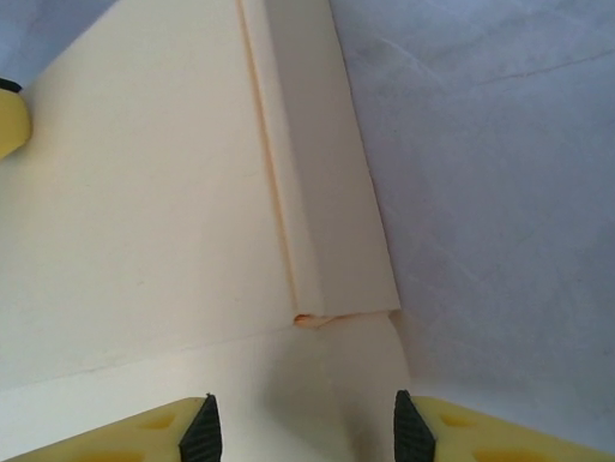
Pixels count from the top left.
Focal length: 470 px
Along the camera's viewing axis, the spot at (571, 73) is 10.6 centimetres out.
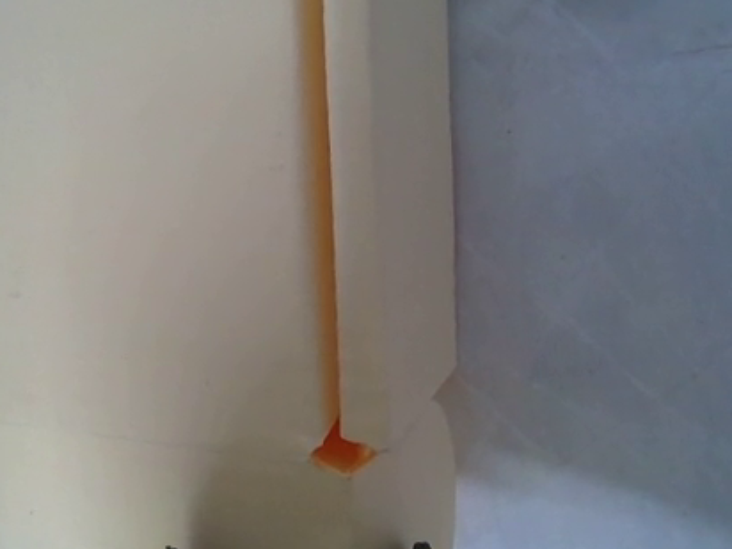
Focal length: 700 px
Along the camera's viewing axis, the folded strip at (386, 164) is 8.0 centimetres out.
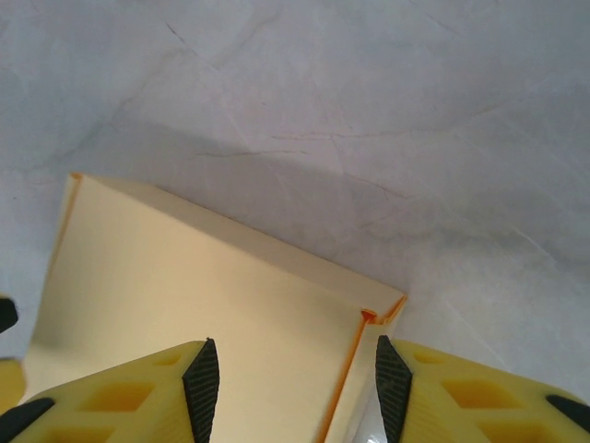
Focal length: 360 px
Along the camera's viewing axis, the box at (213, 278) is 12.3 centimetres out.
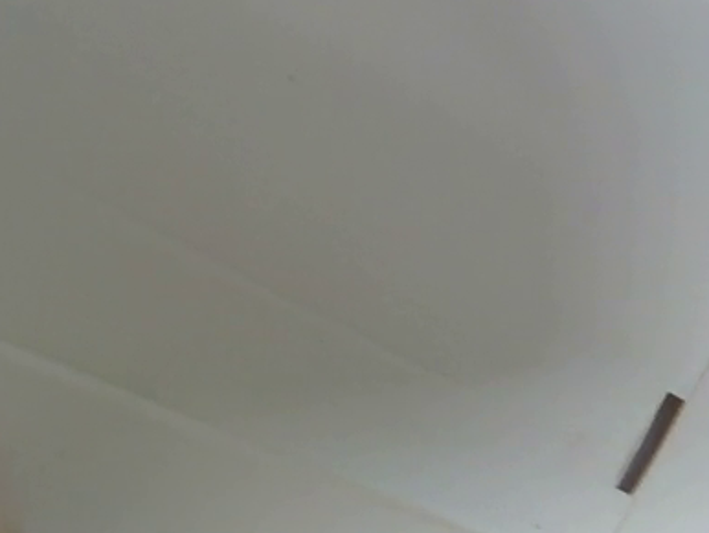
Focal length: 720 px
Along the camera's viewing axis, the pale card at (355, 241) is 11.0 centimetres out.
